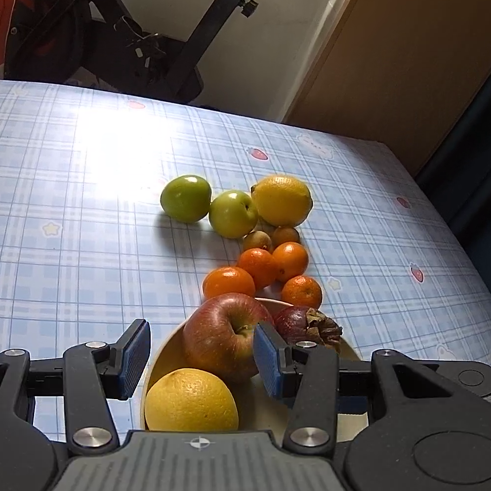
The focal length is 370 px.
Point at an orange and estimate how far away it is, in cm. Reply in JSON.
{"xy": [223, 279], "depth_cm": 28.8}
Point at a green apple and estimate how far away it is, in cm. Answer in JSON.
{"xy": [231, 212], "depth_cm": 33.3}
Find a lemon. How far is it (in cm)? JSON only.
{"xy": [190, 399], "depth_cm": 18.9}
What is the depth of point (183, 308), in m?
0.294
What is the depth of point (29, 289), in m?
0.259
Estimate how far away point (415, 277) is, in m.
0.422
